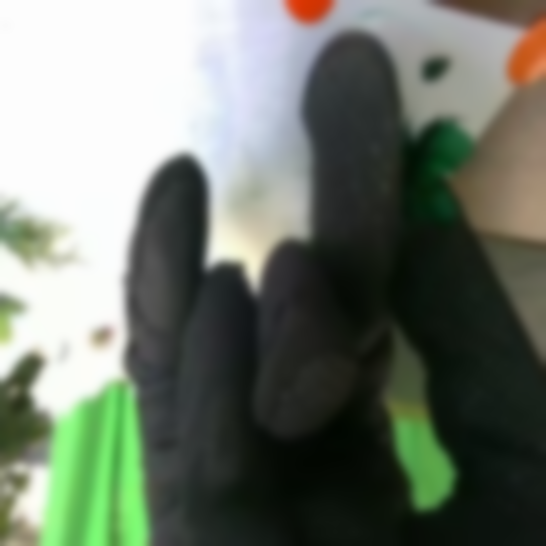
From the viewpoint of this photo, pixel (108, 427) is 47.7 inches away.
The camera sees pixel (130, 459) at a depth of 47.5 inches.
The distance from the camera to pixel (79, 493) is 44.9 inches.
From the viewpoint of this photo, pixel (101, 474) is 46.6 inches away.
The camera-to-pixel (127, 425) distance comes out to 48.6 inches.
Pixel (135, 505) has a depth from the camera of 46.0 inches.
